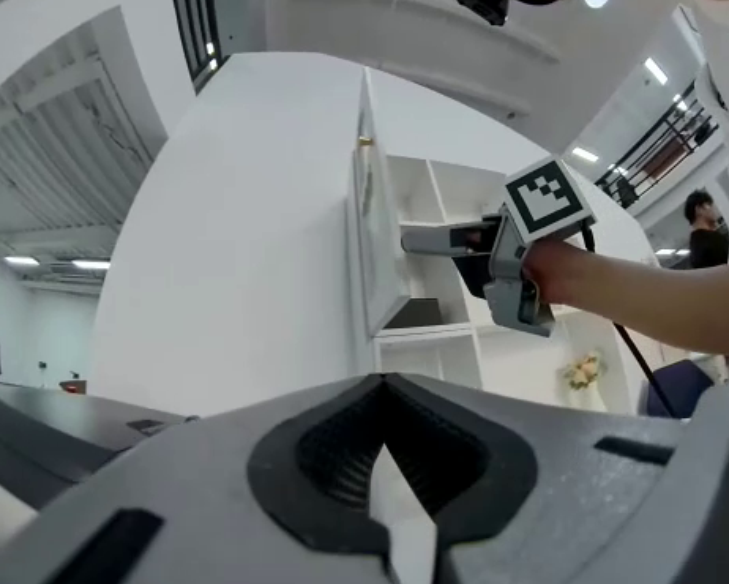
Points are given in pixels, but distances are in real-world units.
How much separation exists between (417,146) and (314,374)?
4.281 ft

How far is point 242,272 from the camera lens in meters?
0.82

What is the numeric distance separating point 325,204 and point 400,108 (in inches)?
42.04

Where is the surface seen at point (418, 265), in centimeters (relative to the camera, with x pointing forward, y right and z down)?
(91.8, 21.5, -10.1)

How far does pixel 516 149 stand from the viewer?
1.44 metres

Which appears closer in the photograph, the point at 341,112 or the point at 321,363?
the point at 321,363

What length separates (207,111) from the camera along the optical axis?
3.571ft

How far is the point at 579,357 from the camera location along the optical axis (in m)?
0.85

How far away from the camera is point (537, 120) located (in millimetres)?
4333

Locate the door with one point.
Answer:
[371, 235]

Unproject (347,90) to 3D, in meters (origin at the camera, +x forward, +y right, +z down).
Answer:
(1.348, -0.137, -1.431)

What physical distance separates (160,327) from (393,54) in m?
5.62

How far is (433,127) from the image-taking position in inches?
52.28

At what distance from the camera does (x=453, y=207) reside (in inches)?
42.17

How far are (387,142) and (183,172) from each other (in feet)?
3.58

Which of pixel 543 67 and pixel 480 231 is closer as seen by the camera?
pixel 480 231

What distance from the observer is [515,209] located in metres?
0.18

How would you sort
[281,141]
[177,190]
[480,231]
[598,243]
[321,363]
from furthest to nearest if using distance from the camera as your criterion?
[598,243] → [281,141] → [177,190] → [321,363] → [480,231]
